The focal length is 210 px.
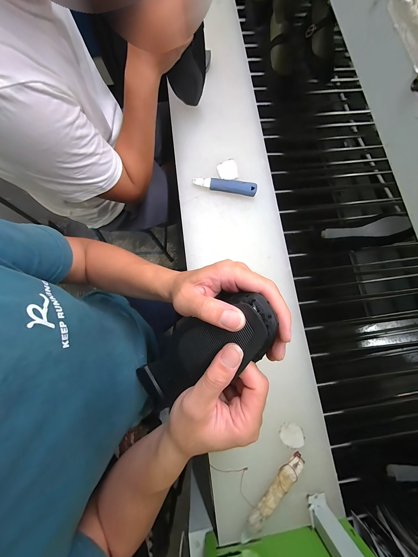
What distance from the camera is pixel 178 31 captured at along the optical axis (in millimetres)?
337

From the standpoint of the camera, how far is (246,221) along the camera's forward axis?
0.50 meters

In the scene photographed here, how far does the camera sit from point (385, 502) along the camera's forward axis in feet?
1.30

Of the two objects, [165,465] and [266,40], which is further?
[266,40]

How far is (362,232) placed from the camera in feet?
1.66

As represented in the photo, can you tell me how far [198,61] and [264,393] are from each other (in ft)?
2.12

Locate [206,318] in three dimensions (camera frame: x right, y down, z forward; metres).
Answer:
(-0.002, 0.036, 0.183)

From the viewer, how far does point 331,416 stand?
18.39 inches

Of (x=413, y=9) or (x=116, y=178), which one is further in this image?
(x=116, y=178)

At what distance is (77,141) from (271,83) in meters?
0.69

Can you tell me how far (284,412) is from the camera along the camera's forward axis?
1.338 ft

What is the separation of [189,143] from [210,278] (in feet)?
1.59

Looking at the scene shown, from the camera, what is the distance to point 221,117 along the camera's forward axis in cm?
52.8

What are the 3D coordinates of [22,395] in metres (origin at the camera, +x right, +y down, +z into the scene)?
(-0.168, 0.105, 0.184)

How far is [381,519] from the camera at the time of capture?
0.38 m

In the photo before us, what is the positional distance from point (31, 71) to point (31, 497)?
0.45 meters

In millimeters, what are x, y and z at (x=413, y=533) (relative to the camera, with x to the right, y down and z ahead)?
(346, 431, 347)

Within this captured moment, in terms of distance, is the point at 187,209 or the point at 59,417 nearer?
the point at 59,417

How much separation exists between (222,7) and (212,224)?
792 millimetres

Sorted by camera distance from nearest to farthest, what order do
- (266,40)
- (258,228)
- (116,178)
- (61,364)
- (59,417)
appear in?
(59,417) → (61,364) → (116,178) → (258,228) → (266,40)

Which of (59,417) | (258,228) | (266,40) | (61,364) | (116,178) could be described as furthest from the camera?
(266,40)

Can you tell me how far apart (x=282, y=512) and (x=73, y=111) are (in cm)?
77.6

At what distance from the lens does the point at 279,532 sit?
367 mm
